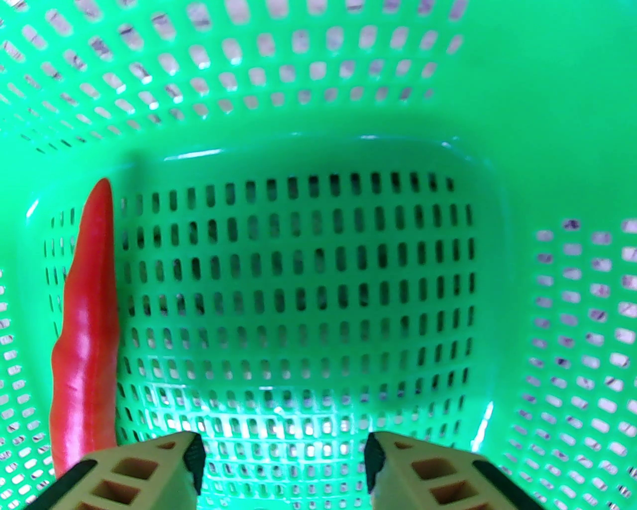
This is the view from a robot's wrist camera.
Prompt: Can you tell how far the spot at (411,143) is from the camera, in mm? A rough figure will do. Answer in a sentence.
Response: It's roughly 97 mm from the lens.

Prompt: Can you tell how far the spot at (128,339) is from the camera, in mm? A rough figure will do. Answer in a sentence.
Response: It's roughly 113 mm from the lens.

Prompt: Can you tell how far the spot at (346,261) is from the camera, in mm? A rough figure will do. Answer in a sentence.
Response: It's roughly 105 mm from the lens.

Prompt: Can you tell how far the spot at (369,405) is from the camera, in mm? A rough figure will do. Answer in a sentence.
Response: It's roughly 108 mm from the lens.

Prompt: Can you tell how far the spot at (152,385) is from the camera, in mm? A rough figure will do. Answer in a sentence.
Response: It's roughly 115 mm from the lens.

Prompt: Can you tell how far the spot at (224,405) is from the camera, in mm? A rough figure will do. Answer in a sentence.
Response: It's roughly 114 mm from the lens.

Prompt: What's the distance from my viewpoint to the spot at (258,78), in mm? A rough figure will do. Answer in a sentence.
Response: I'd estimate 74 mm.

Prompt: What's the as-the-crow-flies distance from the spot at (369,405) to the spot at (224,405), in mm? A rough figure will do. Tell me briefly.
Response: roughly 53 mm

